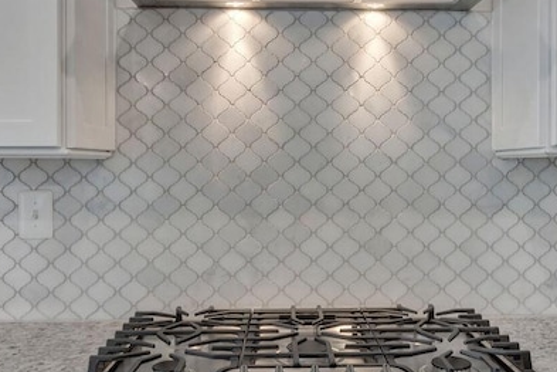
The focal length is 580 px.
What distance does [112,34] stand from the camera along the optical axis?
163 cm

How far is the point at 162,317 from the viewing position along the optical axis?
1.58 m

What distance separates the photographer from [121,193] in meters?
1.67

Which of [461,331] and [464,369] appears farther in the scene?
[461,331]

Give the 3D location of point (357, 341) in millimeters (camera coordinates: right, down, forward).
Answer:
(185, 360, 1333)

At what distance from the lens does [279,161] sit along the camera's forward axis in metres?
1.66

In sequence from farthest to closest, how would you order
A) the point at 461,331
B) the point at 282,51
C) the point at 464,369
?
the point at 282,51 → the point at 461,331 → the point at 464,369

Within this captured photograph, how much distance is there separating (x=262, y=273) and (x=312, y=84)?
563 mm

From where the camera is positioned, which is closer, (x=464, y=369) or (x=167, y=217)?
(x=464, y=369)

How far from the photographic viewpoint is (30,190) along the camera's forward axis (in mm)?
1662

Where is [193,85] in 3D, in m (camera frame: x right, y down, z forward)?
(-0.24, -0.29, 1.65)

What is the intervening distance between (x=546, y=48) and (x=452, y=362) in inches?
30.4

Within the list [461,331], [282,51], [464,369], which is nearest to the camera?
[464,369]

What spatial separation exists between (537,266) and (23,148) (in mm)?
1425

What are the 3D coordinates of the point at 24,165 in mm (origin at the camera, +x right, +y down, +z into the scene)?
(-719, -59, 1659)

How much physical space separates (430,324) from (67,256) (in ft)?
3.36

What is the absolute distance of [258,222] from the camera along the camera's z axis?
166cm

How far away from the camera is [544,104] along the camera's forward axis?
4.48 ft

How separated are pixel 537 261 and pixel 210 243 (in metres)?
0.96

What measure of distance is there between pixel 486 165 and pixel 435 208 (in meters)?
0.19

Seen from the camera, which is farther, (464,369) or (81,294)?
(81,294)

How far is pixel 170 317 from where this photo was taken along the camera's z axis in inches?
60.6

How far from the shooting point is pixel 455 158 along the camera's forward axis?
5.43 ft
